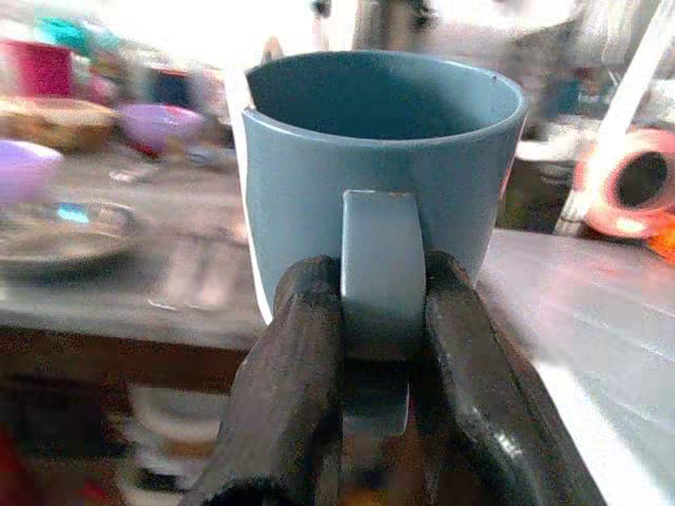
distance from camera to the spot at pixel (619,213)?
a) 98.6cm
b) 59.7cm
b
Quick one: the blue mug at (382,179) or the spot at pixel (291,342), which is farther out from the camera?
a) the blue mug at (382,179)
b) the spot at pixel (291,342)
a
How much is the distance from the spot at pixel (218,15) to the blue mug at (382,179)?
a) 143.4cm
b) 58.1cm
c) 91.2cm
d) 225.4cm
c
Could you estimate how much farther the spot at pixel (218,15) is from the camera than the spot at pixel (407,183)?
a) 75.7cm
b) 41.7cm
a
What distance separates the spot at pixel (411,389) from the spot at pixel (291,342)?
2.9cm.
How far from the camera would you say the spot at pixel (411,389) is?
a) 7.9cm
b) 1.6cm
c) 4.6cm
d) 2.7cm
a
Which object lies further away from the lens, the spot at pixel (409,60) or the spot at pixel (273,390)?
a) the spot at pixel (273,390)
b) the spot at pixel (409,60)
b
